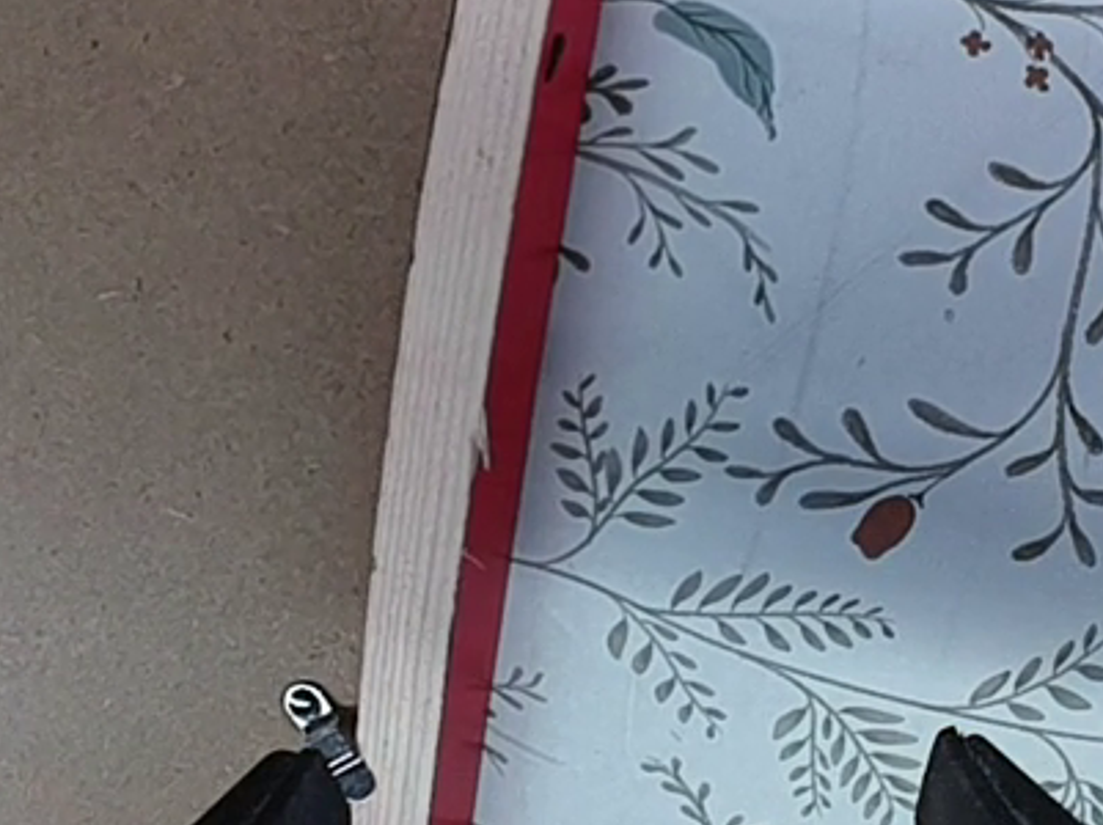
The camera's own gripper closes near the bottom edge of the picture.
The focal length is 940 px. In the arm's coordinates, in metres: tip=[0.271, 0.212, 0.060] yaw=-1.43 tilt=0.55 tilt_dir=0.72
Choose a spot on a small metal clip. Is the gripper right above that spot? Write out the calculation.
Small metal clip: pixel (312, 708)
Spot straight below the gripper: (730, 645)
Offset right in the image ≈ -0.073 m
Offset up in the image ≈ -0.016 m
Image right, in the arm's axes = (cos(yaw), sin(yaw)) = (cos(-1.43), sin(-1.43)) = (0.140, -0.990)
Image up, in the arm's axes = (-sin(yaw), cos(yaw)) = (0.990, 0.140)
Move = offset right × image right + offset up × image up = -0.073 × (0.140, -0.990) + (-0.016) × (0.990, 0.140) = (-0.026, 0.070) m
Target = tip + move = (0.271, 0.212) + (-0.026, 0.070) = (0.245, 0.282) m
Distance to move = √((-0.026)² + 0.070²) = 0.075 m
Lined up (within 0.02 m)? 0.075 ≥ 0.02, so no
